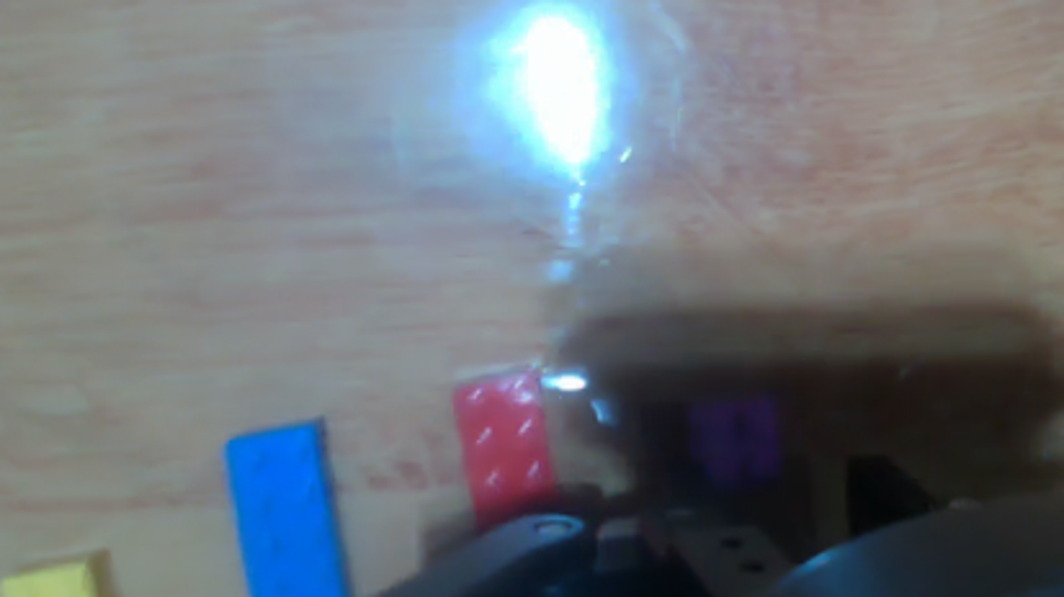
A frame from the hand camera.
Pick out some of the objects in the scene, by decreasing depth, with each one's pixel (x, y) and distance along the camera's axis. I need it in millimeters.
- purple toy brick: [735, 443]; 223 mm
- red toy brick: [501, 423]; 218 mm

